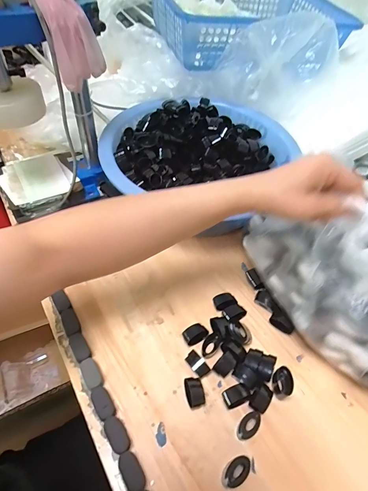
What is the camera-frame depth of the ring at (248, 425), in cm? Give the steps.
Edges: (255, 411), (240, 440)
Physical size across the line of sight ≈ 3.7 cm
Size in pixels = sqrt((255 - 240)^2 + (440 - 411)^2) = 33 px
Focal length ≈ 310 px
Distance = focal length * physical size / size in pixels = 310 * 3.7 / 33 = 34.8 cm
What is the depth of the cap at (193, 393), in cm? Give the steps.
Edges: (190, 377), (198, 407)
Physical size across the line of sight ≈ 3.8 cm
Size in pixels = sqrt((198 - 190)^2 + (407 - 377)^2) = 31 px
Distance = focal length * physical size / size in pixels = 310 * 3.8 / 31 = 38.0 cm
